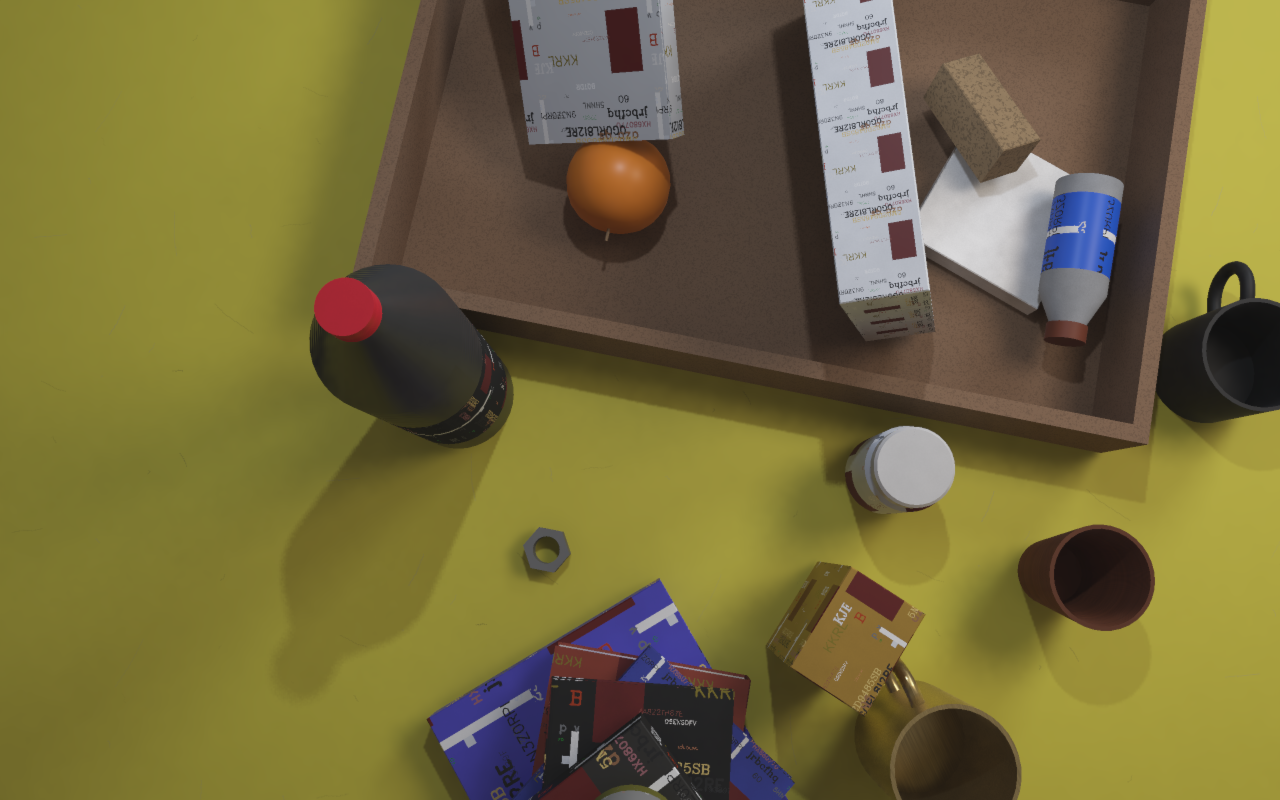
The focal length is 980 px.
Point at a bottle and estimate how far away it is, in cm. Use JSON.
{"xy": [1078, 254], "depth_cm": 74.0}
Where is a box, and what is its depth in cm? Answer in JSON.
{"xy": [845, 633], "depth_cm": 64.6}
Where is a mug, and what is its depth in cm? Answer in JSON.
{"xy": [934, 745], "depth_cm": 75.6}
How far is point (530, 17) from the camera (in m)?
0.73
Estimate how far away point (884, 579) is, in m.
0.78
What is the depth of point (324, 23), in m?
0.84
